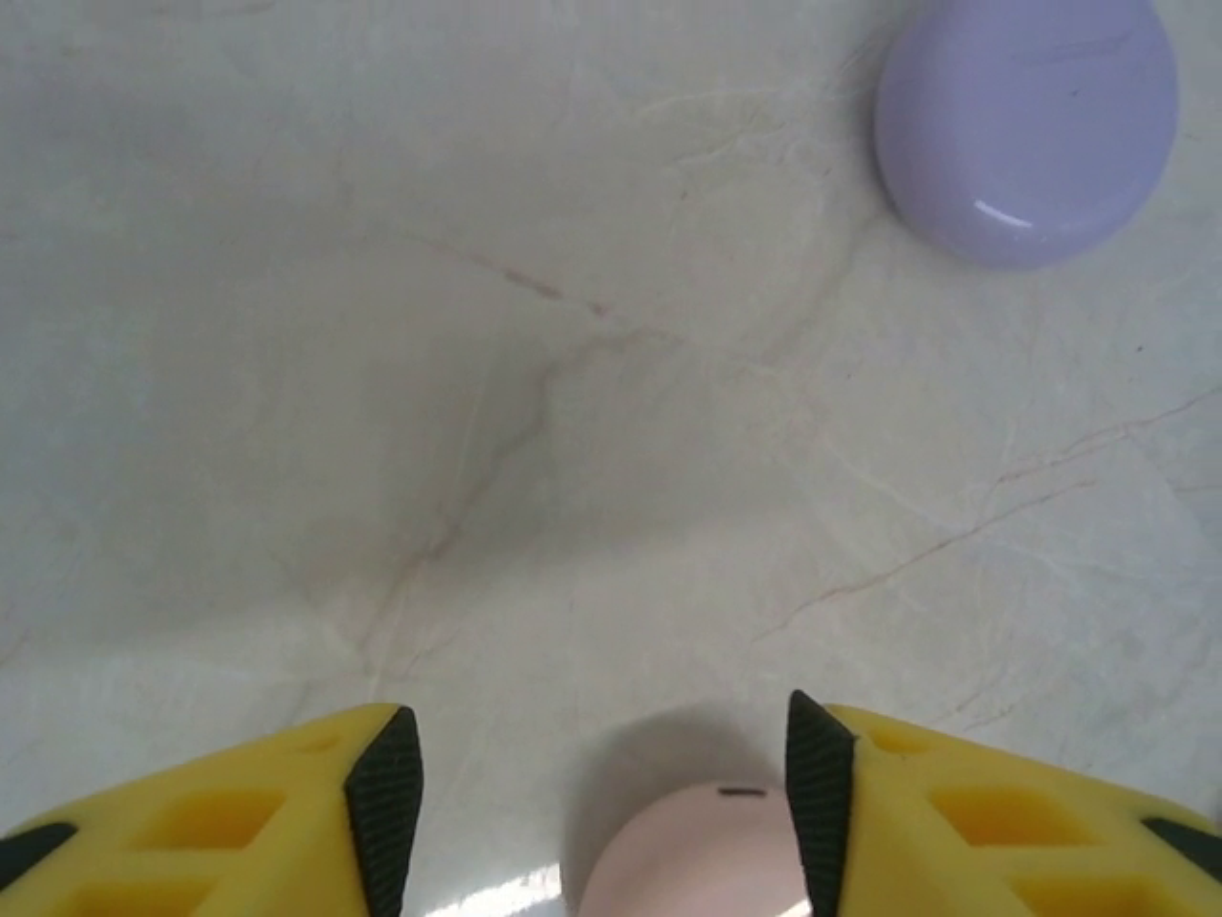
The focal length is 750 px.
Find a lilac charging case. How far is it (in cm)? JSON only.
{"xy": [1028, 113], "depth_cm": 11.8}
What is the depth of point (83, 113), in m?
0.109
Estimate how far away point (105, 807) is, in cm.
6.5
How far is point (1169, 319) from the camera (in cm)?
14.4
